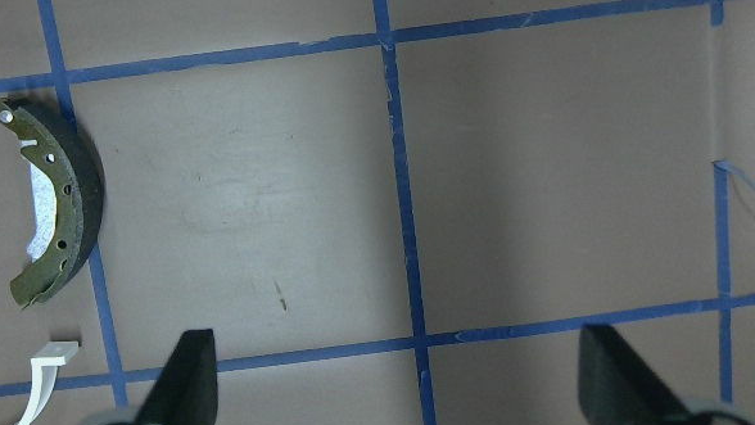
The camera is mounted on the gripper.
> How big is the sideways gap from the hand to the olive brake shoe located at column 67, row 199, and which way (cm)? Answer in JSON. Positive means right.
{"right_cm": -21.8}
> What's the remaining forward stroke to the olive brake shoe located at column 67, row 199 (cm)? Answer in JSON.
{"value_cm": 26.8}
